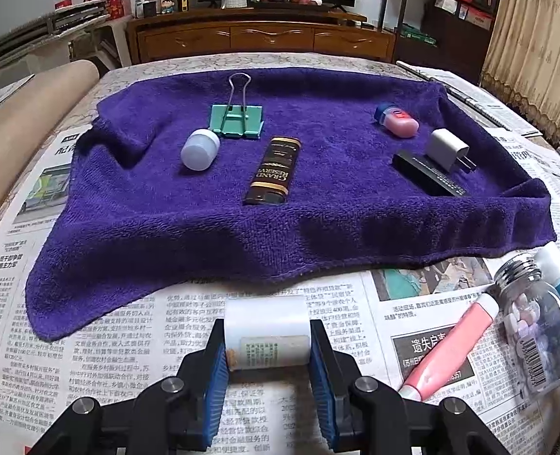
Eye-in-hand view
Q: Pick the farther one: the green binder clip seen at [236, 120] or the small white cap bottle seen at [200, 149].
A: the green binder clip
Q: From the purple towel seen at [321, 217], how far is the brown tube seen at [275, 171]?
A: 6.4 centimetres
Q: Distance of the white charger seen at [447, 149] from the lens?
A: 21.3 centimetres
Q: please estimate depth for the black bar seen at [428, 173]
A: 19.8 centimetres
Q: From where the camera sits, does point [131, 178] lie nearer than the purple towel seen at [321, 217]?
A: no
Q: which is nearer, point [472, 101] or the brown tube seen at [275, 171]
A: the brown tube seen at [275, 171]
